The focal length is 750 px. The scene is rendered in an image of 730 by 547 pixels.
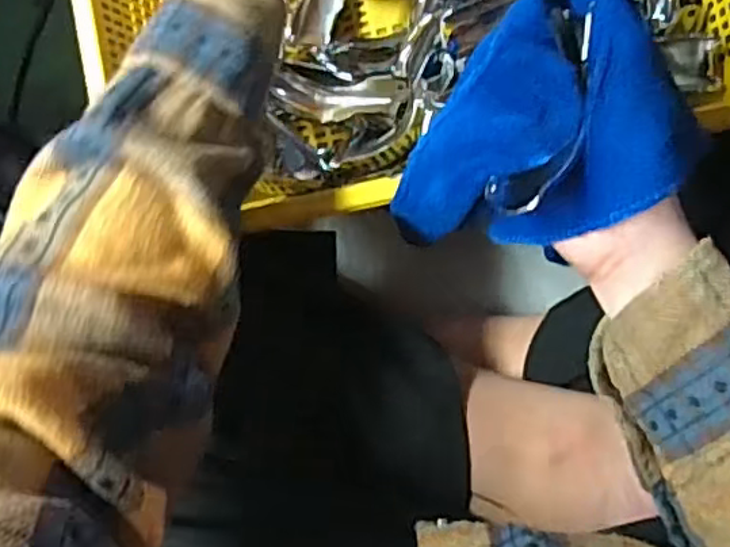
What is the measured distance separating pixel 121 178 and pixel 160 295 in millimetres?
56

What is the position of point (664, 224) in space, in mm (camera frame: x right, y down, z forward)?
(133, -24, 333)

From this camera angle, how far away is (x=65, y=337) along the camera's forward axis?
0.323 meters

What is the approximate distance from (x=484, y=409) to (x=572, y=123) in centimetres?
18.4

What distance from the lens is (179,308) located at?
349 mm

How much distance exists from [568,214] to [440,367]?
5.21 inches

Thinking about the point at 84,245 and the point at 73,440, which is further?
the point at 84,245

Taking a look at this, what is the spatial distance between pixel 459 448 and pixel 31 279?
0.244m

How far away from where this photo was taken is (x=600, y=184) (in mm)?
337

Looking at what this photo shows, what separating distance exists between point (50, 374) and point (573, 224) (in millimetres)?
231

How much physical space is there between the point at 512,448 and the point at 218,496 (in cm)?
17.6

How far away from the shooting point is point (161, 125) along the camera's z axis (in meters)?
0.345

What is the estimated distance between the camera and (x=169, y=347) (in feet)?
1.135

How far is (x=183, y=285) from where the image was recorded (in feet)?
1.136

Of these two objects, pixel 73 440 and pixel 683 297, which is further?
pixel 683 297

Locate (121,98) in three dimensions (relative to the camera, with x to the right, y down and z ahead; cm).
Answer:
(-11.0, -8.1, 33.5)

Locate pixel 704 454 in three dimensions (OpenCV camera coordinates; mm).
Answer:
(149, 76, 344)

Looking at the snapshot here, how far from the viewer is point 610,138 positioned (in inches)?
13.00

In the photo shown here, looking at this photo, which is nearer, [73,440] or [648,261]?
[73,440]

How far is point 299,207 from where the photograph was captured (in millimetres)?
431

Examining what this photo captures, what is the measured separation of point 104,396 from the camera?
319mm
